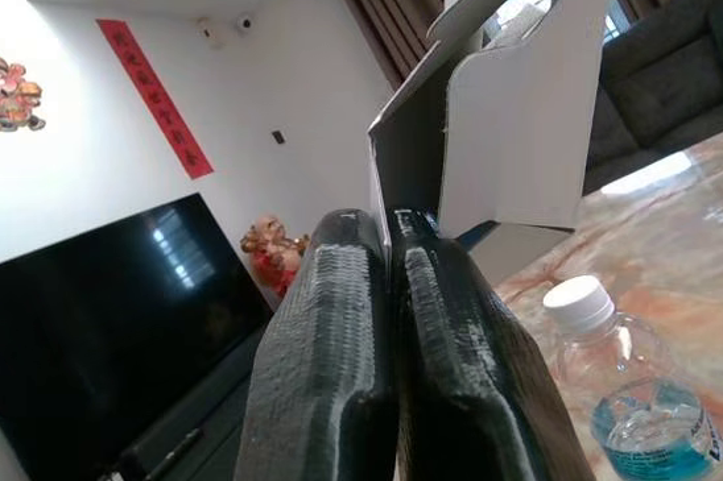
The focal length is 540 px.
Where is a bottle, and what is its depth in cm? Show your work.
Position in the image: (653, 428)
Endpoints: (592, 433), (678, 379)
Size in pixels = sqrt((678 - 592)^2 + (433 - 379)^2) = 102 px
True size: about 4.8 cm
Distance from the camera = focal length * true size / size in pixels = 540 * 4.8 / 102 = 25.4 cm
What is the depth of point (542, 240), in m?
0.116
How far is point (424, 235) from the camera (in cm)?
7.9
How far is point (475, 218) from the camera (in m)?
0.104
